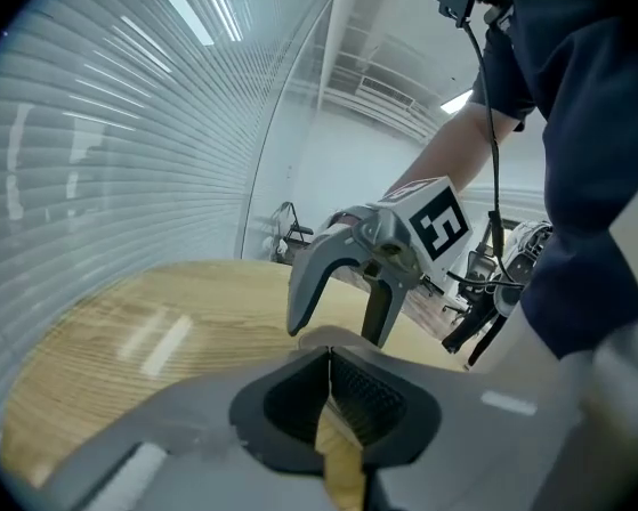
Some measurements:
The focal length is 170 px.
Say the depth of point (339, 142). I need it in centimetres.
It's about 266 cm away.

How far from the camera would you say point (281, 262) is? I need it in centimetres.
I'd estimate 217 cm.

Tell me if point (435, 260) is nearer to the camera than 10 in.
yep

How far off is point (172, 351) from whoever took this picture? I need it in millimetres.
Looks like 132 mm.

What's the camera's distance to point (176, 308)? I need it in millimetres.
Maybe 187 mm.

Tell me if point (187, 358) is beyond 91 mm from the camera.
yep

